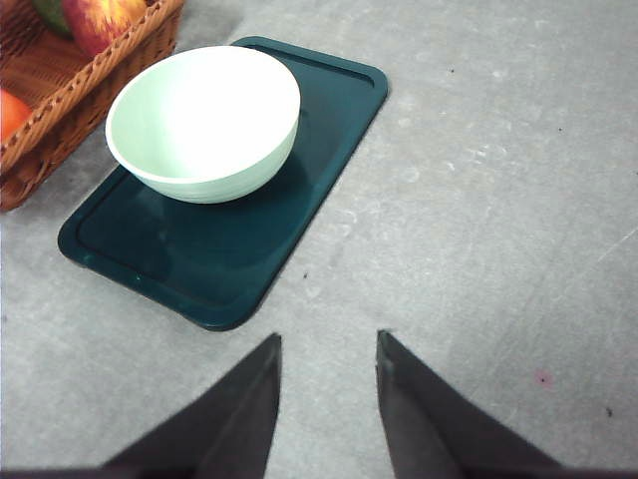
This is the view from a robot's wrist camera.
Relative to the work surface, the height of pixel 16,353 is 0 inches.
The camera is 11 inches above the work surface.
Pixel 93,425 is 0 inches above the work surface.
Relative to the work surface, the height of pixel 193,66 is 2 inches.
